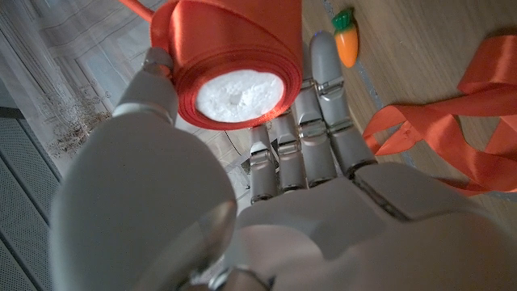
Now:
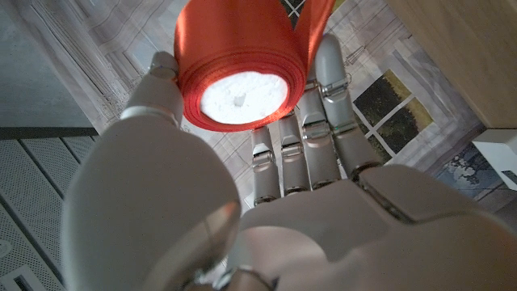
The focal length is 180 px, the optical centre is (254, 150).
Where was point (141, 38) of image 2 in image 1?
[97, 51]
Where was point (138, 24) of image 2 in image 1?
[96, 38]
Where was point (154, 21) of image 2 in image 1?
[113, 40]
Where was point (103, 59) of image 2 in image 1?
[52, 60]
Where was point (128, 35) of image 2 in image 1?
[83, 45]
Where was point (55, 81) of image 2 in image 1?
out of view
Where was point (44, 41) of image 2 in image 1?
out of view
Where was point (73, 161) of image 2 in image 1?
out of view
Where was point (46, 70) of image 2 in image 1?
out of view
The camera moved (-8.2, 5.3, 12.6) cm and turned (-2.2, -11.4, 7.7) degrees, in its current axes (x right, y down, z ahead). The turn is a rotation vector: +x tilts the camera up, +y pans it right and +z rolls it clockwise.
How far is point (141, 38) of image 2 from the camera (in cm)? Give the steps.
Same point in image 1: (97, 51)
Lens distortion: small, but non-square pixels can throw off triangulation
Depth ≈ 53.7 cm
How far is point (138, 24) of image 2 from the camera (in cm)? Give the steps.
Same point in image 1: (96, 38)
Lens distortion: small, but non-square pixels can throw off triangulation
Depth ≈ 53.7 cm
